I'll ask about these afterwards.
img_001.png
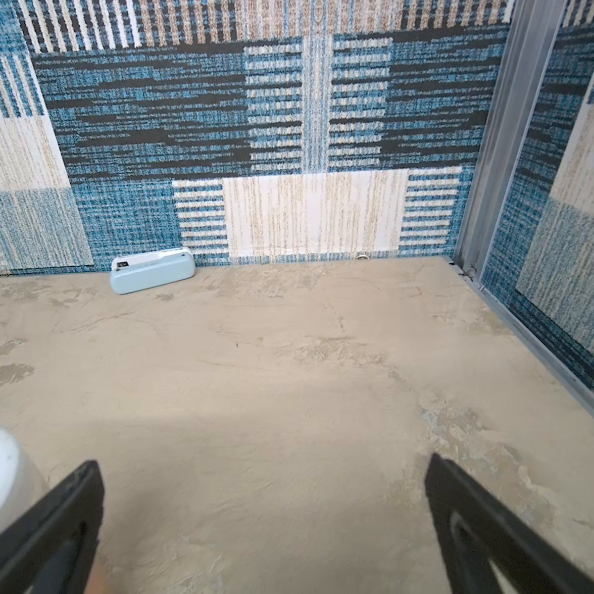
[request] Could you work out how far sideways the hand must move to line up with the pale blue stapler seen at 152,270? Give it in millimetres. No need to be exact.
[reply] left 151mm
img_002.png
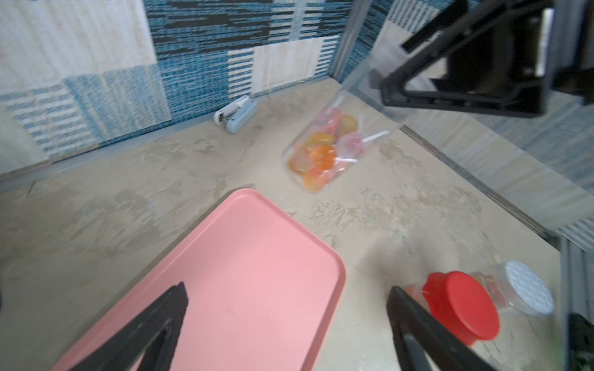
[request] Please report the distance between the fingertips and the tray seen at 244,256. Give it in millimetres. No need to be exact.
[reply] about 222mm
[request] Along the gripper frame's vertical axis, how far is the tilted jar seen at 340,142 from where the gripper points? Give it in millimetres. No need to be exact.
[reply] up 35mm
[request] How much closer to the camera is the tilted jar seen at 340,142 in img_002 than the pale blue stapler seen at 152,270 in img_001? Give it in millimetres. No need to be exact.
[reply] 251mm
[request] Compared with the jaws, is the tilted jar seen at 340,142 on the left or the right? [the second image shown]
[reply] right
